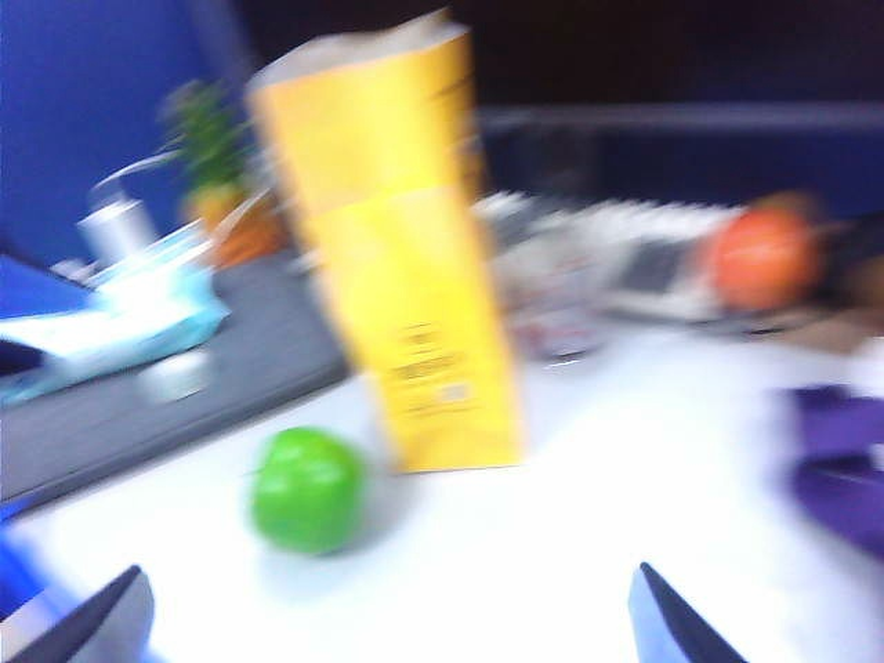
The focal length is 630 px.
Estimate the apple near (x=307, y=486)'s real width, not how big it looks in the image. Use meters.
0.069 m.

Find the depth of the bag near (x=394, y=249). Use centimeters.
35.9 cm.

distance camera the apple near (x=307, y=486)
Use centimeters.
38.0 cm.

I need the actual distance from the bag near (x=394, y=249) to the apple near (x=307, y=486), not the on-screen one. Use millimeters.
152 mm.

